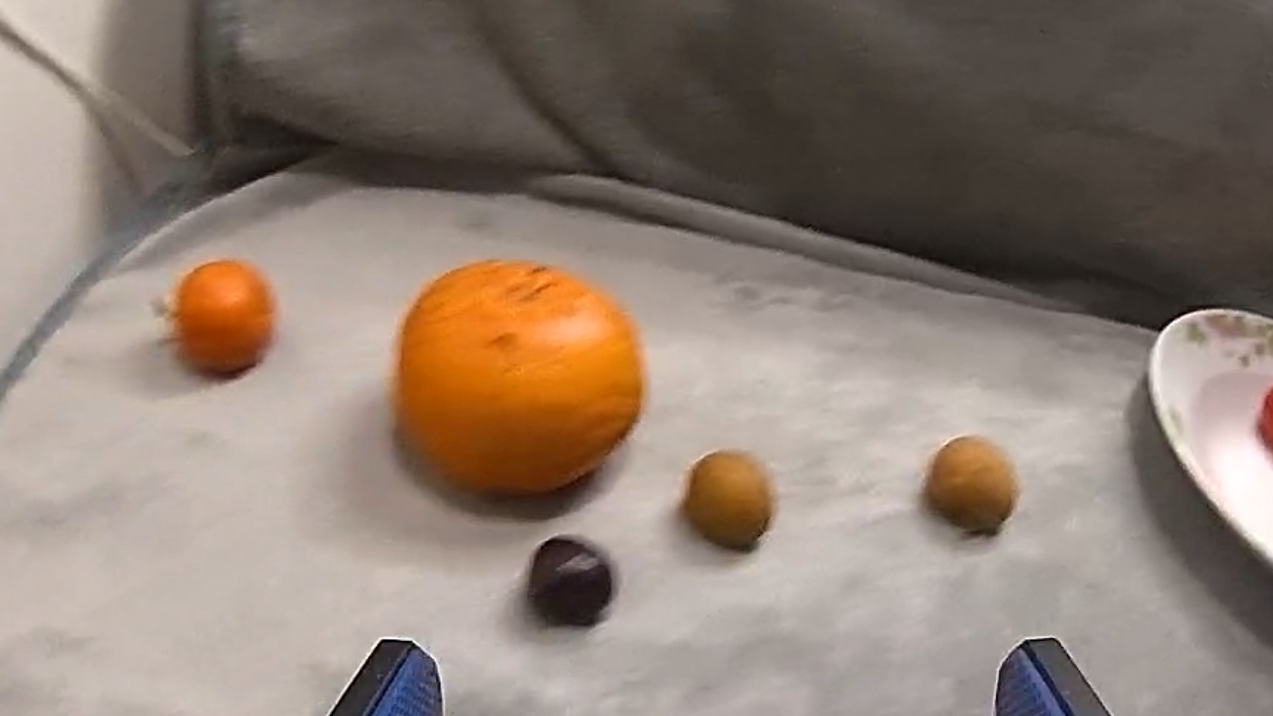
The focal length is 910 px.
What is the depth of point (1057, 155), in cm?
34.2
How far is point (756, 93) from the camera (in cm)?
34.4
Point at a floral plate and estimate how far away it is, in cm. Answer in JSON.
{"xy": [1216, 367], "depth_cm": 34.5}
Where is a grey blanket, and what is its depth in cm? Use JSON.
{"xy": [977, 41], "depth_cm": 31.3}
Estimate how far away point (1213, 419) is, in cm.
33.0
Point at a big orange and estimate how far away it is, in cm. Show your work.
Location: (519, 380)
Edges: (395, 377), (643, 377)
Size in pixels = 643 - 395 = 248 px
Real size ~ 6.8 cm
Distance from the camera = focal length * real size / size in pixels = 910 * 6.8 / 248 = 25.0 cm
